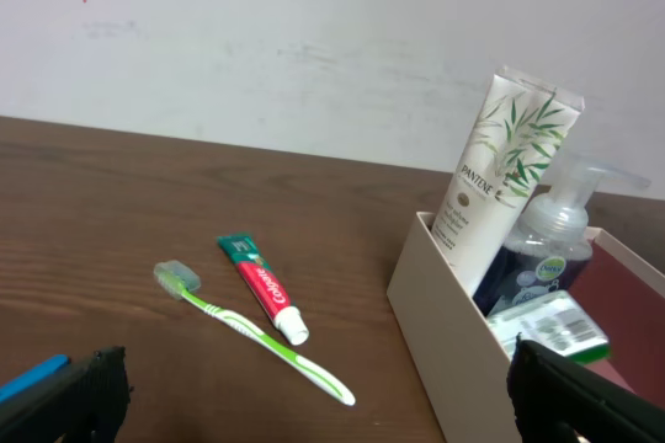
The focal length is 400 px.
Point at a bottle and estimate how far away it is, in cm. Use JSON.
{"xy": [544, 256], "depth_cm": 29.9}
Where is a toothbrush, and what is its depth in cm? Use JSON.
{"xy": [177, 278], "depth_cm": 32.3}
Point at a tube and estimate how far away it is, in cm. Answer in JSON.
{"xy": [531, 111], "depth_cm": 23.8}
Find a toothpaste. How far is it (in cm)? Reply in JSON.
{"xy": [238, 245], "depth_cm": 37.9}
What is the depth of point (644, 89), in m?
0.604
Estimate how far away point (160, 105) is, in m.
0.557
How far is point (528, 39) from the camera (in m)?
0.550
